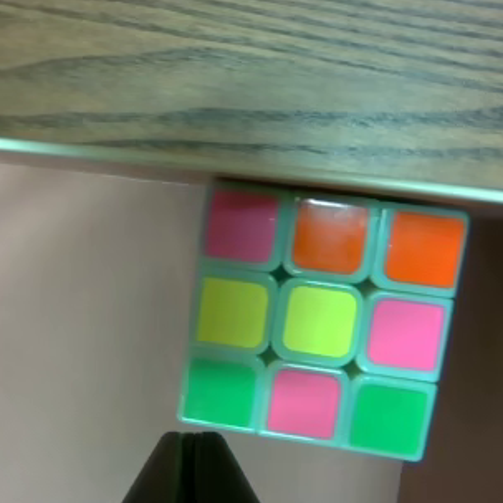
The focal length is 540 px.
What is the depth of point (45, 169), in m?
0.176
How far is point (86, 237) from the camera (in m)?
0.177
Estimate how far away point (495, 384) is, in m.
0.125
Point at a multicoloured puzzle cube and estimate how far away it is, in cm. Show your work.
Pixel: (330, 268)
Opposite edges: (195, 294), (445, 337)
Apparent span = √((445 − 195)² + (337 − 294)²) = 254 px
True span ≈ 5.3 cm
Distance = focal length × true span / apparent span = 540 × 5.3 / 254 = 11.3 cm
